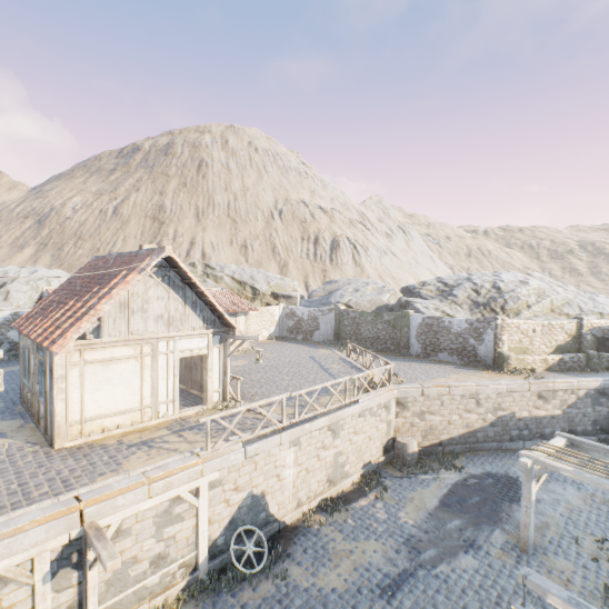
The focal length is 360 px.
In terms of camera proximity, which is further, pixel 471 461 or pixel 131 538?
pixel 471 461

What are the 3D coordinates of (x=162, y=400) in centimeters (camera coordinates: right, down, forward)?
(-502, 339, 1249)

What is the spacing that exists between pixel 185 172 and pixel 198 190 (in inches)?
324

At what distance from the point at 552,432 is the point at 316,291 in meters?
23.4

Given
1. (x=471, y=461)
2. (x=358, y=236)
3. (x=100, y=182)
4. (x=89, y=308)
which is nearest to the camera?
(x=89, y=308)

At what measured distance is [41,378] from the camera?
1121cm

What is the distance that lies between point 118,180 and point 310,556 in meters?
83.7

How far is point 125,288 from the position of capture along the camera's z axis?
10.5 meters

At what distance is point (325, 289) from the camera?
37.6m

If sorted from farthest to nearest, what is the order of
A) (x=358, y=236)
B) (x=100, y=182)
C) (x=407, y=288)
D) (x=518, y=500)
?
1. (x=100, y=182)
2. (x=358, y=236)
3. (x=407, y=288)
4. (x=518, y=500)

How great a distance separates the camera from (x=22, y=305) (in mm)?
24827

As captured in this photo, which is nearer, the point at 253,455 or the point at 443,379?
the point at 253,455

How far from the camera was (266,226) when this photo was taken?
66473mm

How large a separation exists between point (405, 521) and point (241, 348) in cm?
1649

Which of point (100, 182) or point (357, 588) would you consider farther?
point (100, 182)

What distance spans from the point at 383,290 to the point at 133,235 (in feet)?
152

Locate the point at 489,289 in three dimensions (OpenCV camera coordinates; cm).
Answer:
(1617, -134, 3147)

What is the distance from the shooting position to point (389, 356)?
25444mm

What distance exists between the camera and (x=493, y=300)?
29.4 metres

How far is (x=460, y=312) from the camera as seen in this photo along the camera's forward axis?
2876 centimetres

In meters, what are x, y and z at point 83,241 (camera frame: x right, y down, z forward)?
(-36.70, -10.47, 58.24)

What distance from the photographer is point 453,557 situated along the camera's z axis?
432 inches

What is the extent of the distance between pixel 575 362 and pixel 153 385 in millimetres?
24007
